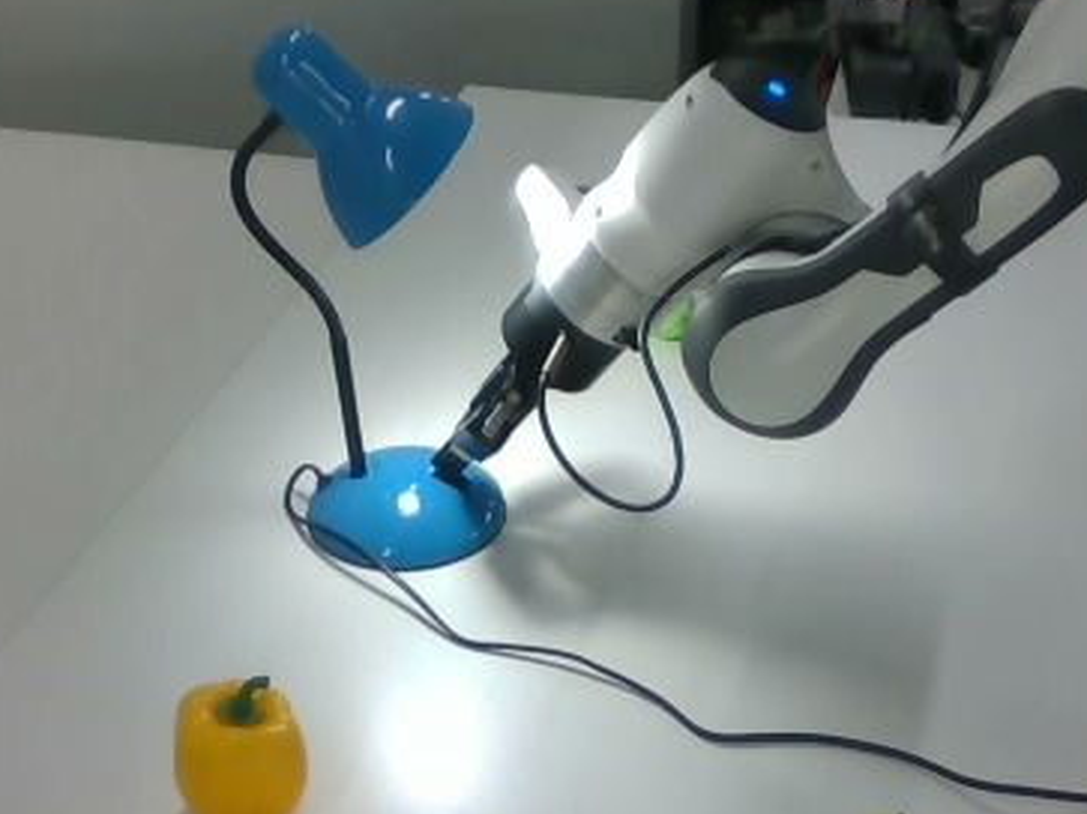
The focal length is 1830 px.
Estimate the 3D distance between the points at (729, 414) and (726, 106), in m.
0.17
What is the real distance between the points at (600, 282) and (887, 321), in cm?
19.0
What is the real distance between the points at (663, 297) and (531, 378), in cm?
10.5
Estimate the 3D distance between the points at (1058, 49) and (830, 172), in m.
0.16
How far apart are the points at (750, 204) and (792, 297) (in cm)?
9.0
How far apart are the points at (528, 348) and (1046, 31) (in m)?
0.36
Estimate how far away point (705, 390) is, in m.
1.02
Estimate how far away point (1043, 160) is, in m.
0.91
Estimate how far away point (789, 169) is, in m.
1.03
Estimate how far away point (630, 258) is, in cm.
107.3
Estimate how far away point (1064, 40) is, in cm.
91.0
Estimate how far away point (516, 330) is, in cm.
114.6
